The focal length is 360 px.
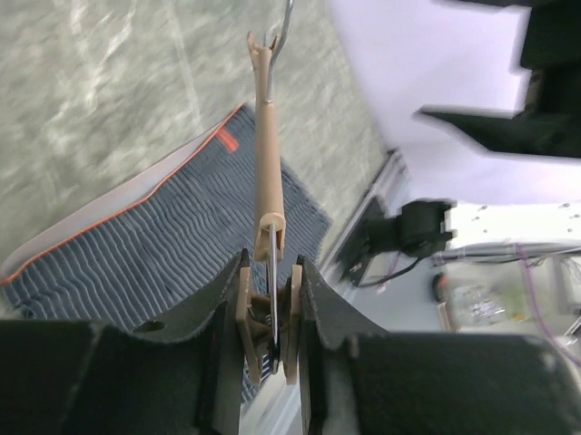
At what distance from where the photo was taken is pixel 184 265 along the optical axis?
0.341 m

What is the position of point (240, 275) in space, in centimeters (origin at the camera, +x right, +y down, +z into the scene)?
(-1.6, 1.8, 11.8)

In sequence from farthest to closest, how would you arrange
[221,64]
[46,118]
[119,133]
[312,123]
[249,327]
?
1. [312,123]
2. [221,64]
3. [119,133]
4. [46,118]
5. [249,327]

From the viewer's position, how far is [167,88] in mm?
360

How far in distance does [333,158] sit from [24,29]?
436 mm

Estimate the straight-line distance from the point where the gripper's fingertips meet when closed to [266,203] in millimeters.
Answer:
25

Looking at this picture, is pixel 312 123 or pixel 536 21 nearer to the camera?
pixel 536 21

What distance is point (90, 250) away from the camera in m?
0.280

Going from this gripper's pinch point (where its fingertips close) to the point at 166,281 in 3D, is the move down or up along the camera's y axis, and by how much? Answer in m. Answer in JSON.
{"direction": "down", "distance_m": 0.039}

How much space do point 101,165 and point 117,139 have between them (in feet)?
0.098

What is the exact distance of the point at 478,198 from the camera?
0.816m

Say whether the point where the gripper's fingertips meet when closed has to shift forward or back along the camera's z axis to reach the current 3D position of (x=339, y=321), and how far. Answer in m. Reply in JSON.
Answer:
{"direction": "back", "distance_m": 0.069}

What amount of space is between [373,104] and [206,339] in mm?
805

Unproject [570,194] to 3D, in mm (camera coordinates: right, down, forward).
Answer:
(580, -52, 724)

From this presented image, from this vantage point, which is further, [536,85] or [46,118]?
[46,118]

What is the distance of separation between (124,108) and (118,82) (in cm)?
2.4

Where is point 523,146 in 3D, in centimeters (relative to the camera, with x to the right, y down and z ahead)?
(14.7, -4.6, 22.1)

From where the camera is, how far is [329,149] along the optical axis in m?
0.596

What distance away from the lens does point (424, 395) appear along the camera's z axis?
0.101ft

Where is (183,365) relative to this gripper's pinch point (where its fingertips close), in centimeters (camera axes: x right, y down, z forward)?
(-1.1, 0.6, -9.3)

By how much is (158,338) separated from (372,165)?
27.48 inches

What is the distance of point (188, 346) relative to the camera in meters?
0.058

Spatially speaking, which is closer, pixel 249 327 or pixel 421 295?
pixel 249 327

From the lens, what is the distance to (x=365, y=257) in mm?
618

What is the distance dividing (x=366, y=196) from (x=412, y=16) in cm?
35.4

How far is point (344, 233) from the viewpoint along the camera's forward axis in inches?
23.43

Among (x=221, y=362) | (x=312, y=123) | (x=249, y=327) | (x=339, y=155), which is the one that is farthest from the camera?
(x=339, y=155)
